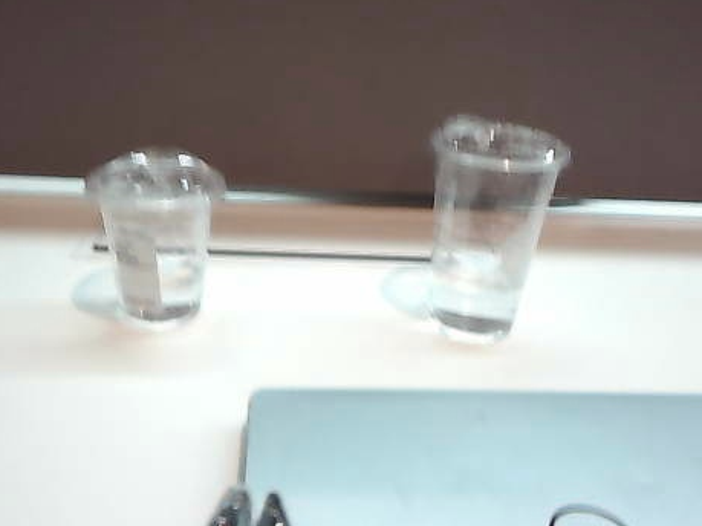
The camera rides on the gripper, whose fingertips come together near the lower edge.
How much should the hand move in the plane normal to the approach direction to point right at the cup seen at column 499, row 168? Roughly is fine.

12 cm to the right, 10 cm down.

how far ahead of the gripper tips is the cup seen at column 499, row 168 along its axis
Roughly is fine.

35 cm.

